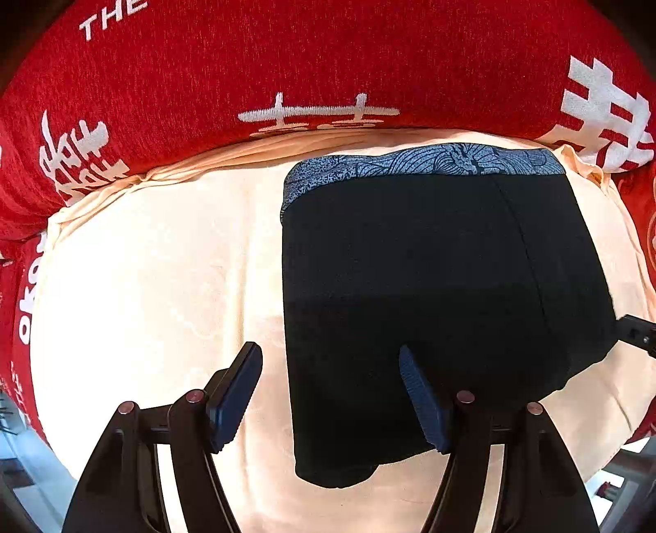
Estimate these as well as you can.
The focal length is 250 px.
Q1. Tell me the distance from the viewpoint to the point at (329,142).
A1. 25.2 cm

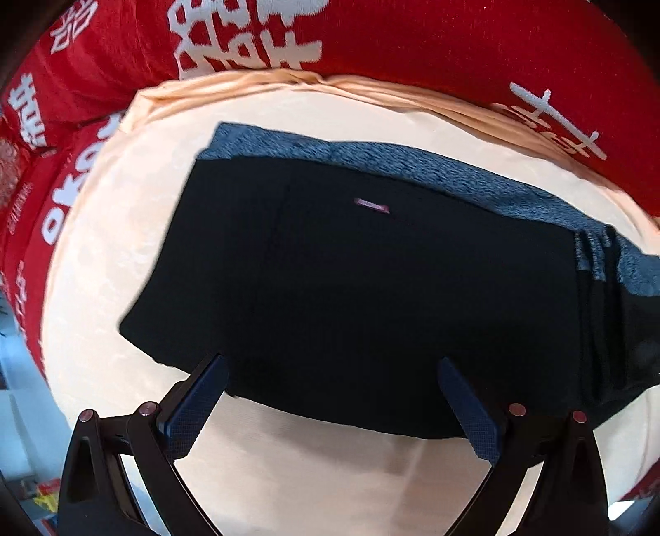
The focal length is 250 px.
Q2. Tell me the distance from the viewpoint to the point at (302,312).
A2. 14.8 cm

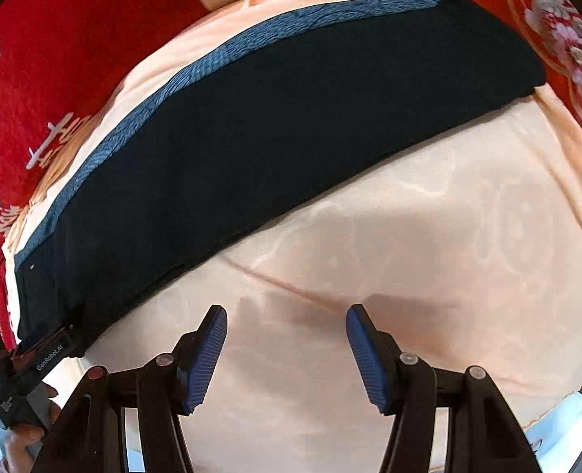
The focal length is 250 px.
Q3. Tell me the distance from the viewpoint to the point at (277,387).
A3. 14.2 cm

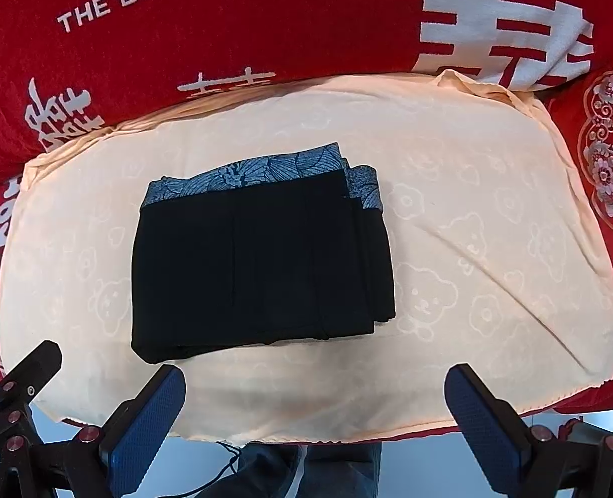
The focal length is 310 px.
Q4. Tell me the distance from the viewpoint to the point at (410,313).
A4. 32.7 cm

